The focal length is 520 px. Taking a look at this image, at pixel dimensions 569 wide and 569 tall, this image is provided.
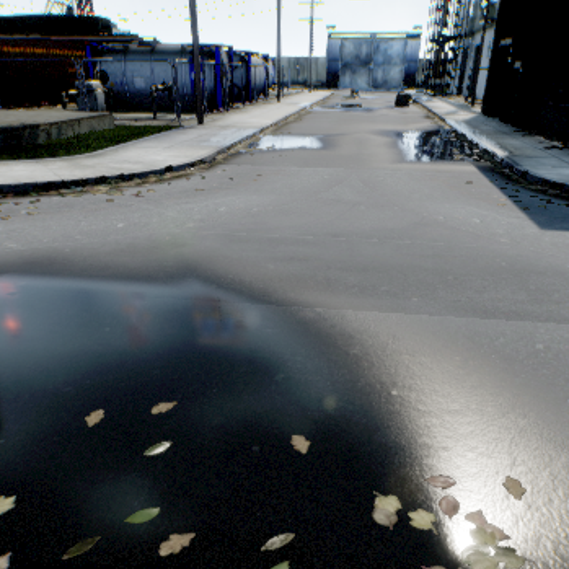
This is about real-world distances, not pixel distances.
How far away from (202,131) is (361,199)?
435 inches

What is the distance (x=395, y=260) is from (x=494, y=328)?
6.98ft

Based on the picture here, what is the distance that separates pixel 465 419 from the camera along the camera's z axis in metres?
3.51

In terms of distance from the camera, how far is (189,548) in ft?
8.08

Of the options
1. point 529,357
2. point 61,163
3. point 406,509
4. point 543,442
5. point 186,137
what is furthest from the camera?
point 186,137

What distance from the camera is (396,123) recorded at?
86.6 ft

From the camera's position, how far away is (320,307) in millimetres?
5368

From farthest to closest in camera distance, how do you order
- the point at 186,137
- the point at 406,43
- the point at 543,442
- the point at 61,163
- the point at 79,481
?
the point at 406,43, the point at 186,137, the point at 61,163, the point at 543,442, the point at 79,481

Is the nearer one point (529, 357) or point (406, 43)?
point (529, 357)

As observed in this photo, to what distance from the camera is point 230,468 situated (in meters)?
3.03

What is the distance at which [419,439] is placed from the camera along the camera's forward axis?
10.8 feet

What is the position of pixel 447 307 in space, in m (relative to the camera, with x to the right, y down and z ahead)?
(1.69, 0.26, 5.38)

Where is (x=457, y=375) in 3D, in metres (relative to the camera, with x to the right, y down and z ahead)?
(1.39, 0.74, 4.07)

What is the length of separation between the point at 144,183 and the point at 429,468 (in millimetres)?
9861

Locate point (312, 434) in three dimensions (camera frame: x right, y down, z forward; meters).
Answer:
(0.19, 1.00, 3.35)

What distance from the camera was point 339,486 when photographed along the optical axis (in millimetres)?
2880

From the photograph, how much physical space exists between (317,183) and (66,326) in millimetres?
7775

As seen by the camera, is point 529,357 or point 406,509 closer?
point 406,509

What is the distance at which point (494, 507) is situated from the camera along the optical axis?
2715mm

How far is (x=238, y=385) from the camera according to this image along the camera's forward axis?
3.93 metres

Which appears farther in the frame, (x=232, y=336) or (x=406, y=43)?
(x=406, y=43)

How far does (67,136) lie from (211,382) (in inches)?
613

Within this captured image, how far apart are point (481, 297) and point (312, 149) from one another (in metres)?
12.2
